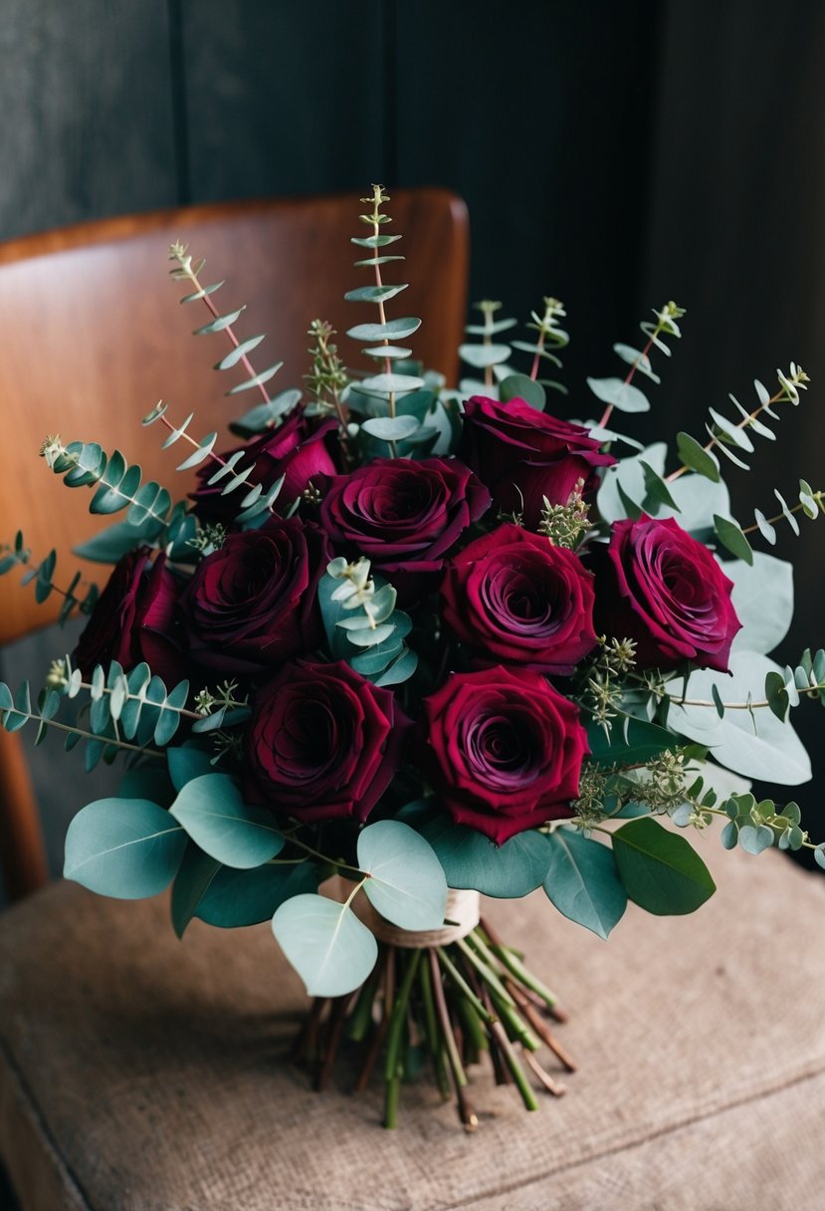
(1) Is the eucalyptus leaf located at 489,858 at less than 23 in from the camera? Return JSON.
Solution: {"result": false}
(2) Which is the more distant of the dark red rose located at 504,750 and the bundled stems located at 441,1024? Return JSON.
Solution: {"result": "bundled stems"}
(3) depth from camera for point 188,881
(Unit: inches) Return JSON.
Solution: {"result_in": 31.4}
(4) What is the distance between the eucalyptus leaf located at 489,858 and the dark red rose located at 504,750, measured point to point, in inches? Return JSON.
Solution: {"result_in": 2.3}
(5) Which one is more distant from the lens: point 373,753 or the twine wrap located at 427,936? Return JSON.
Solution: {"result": "twine wrap located at 427,936"}
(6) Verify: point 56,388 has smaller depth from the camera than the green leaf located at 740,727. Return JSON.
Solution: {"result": false}
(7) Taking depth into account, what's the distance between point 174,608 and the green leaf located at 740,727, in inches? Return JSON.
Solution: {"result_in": 10.1}
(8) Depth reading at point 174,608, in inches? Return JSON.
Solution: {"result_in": 31.2}
